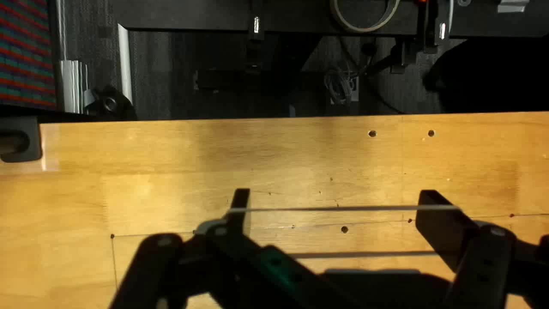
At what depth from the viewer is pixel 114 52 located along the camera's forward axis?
1.087 meters

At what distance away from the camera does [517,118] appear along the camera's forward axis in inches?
17.00

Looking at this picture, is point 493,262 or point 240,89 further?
point 240,89

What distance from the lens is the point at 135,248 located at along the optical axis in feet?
1.316

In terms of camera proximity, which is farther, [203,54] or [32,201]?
[203,54]

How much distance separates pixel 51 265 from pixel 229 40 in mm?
903

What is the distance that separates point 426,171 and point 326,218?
15.1 centimetres

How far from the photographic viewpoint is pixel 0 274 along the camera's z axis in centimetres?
39.2

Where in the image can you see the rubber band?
[335, 209]

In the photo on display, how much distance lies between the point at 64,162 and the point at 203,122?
0.175 m

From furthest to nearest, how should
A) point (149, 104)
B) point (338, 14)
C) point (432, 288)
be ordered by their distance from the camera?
point (149, 104), point (338, 14), point (432, 288)

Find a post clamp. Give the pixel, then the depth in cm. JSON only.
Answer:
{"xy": [19, 139], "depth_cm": 37.0}

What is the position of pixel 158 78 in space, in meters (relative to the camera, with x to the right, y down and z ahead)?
(-0.411, -0.272, 1.097)

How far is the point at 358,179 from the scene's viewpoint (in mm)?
419

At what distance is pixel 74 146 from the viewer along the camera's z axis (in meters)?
0.388

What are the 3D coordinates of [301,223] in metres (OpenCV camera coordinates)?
(0.034, 0.089, 0.416)

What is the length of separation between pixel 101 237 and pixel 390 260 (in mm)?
379

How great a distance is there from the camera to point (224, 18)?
0.391 metres

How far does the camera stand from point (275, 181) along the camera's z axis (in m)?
0.410
